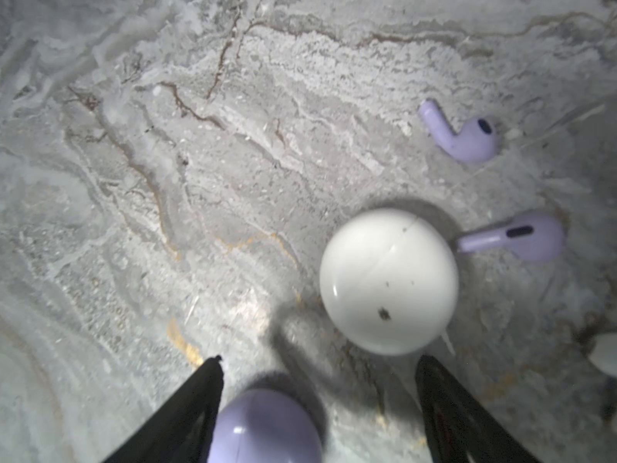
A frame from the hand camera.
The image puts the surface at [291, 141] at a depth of 0.119 metres.
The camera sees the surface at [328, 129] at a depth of 0.114 metres.
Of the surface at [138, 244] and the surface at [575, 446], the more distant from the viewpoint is the surface at [138, 244].
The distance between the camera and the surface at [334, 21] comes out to 0.114 metres.
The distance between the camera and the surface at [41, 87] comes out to 0.159 metres.
